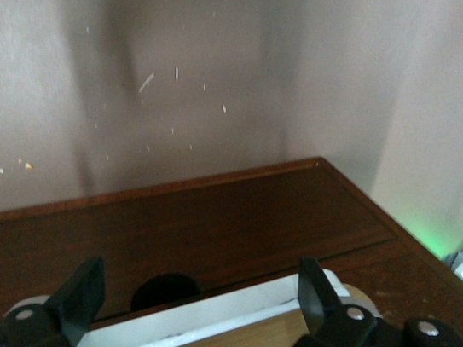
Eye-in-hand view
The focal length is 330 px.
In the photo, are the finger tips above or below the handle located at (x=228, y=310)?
above
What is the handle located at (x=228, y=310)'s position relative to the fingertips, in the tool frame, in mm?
14 mm to the right, 9 mm down and 20 mm back
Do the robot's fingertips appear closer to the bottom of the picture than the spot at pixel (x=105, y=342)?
no
